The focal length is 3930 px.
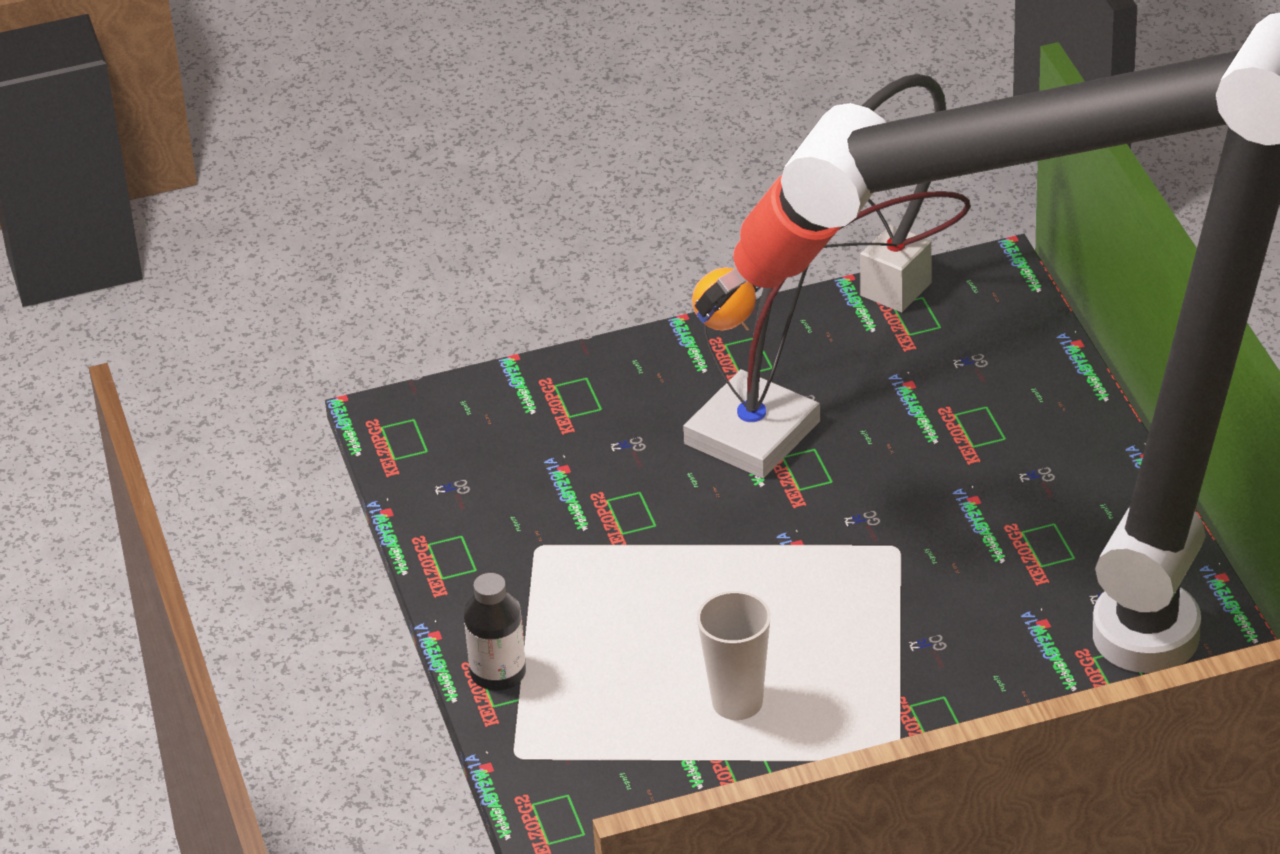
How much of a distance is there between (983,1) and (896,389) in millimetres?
1643

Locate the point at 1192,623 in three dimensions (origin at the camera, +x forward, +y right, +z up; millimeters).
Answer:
(3772, 530, -189)

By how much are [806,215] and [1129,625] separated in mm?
535

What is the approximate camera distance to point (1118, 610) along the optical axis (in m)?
3.775

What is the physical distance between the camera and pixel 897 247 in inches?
164.02

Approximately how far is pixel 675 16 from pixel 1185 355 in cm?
222.2

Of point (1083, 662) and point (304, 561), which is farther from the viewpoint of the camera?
point (304, 561)

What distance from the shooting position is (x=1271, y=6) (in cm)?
558.1

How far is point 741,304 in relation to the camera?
3764mm

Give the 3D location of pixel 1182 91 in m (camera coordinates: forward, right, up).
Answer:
(3.330, 0.460, 0.284)

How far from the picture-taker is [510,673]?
3786 millimetres

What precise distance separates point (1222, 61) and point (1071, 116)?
0.148m

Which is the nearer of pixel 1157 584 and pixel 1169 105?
pixel 1169 105

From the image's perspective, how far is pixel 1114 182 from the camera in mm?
4005

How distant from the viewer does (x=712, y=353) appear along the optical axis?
13.236 feet

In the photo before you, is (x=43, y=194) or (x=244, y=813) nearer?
(x=244, y=813)

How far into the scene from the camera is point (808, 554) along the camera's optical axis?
12.854 feet
